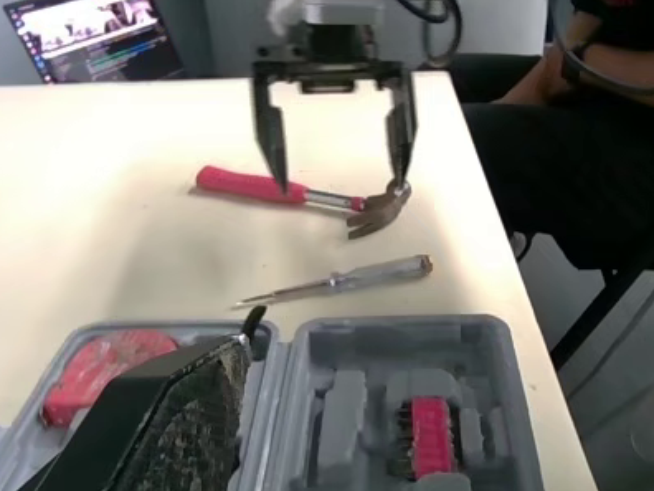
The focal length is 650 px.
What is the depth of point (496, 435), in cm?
29.5
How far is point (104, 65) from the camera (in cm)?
92.2
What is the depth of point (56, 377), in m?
0.324
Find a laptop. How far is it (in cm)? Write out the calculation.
Position in the image: (86, 25)
Edge pixels: (27, 54), (164, 23)
Size in pixels = sqrt((164 - 27)**2 + (54 - 23)**2) = 140 px
Physical size ~ 19.2 cm
Distance = focal length * physical size / size in pixels = 650 * 19.2 / 140 = 89.1 cm
